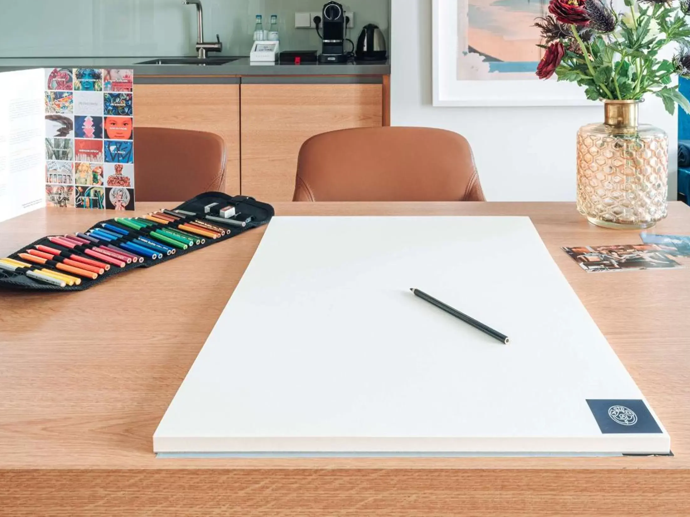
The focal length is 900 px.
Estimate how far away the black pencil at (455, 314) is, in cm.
95.7
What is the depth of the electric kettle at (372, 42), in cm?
435.9
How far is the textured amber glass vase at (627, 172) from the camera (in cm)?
147.6
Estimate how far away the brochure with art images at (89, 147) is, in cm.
159.4
